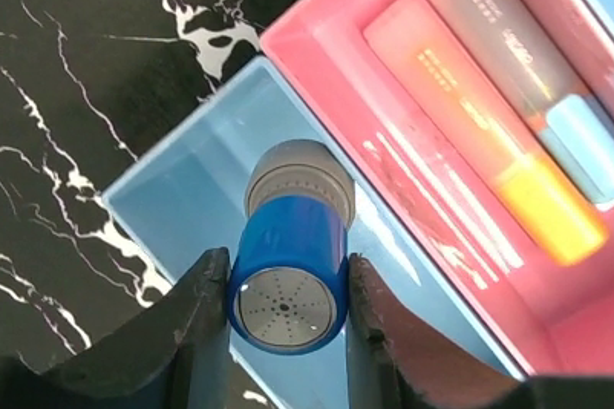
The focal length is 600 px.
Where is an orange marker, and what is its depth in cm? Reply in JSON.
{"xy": [414, 45], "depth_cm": 21.5}
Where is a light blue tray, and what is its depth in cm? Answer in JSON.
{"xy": [176, 201], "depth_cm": 22.3}
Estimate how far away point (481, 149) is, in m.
0.219
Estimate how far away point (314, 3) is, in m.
0.172
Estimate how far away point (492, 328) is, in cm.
18.4
